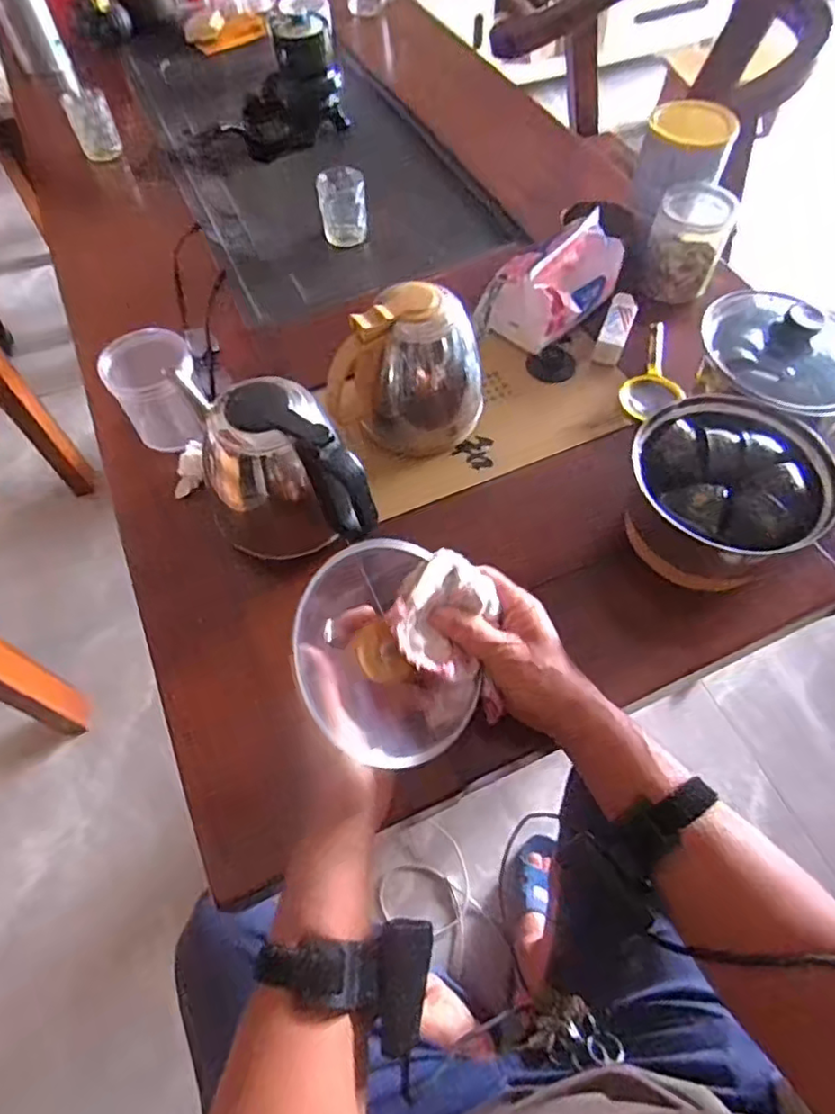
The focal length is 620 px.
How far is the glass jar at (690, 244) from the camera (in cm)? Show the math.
Edge pixels: (712, 185), (658, 302)
Real span ≈ 15.4 cm
Apparent span = √((712 − 658)² + (302 − 185)²) = 129 px
Distance = focal length × real span ÷ apparent span = 620 × 15.4 ÷ 129 = 74.0 cm
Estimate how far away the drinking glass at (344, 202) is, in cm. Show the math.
Edge pixels: (337, 166), (350, 249)
Real span ≈ 11.3 cm
Apparent span = √((350 − 337)² + (249 − 166)²) = 84 px
Distance = focal length × real span ÷ apparent span = 620 × 11.3 ÷ 84 = 83.4 cm
